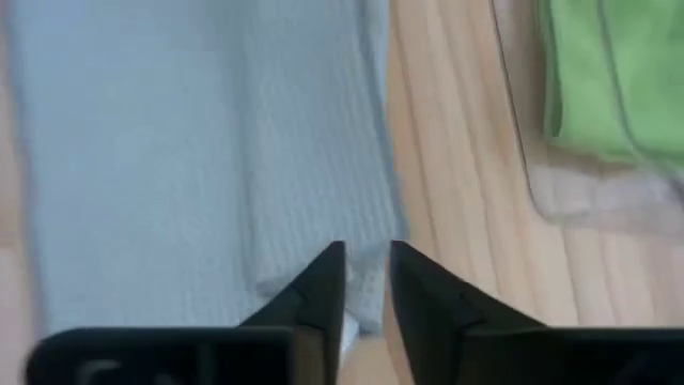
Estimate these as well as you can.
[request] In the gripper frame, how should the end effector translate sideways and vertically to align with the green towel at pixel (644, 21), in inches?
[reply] right 7.4 in and up 3.2 in
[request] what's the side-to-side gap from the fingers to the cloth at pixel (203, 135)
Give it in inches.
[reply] left 3.9 in
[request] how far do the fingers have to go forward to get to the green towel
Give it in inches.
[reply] about 6.1 in
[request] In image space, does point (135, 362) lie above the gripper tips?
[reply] no
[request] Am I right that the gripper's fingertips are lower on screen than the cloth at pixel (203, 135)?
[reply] yes
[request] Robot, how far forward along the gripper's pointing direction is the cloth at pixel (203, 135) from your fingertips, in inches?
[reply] about 4.9 in
